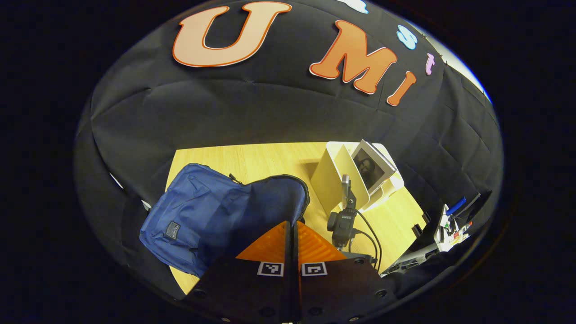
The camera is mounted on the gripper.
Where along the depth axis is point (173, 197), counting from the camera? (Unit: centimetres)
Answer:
27.7 centimetres or so.
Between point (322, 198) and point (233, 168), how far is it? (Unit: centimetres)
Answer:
Somewhere around 36.5 centimetres.
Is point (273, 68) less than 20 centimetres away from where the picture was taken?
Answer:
No
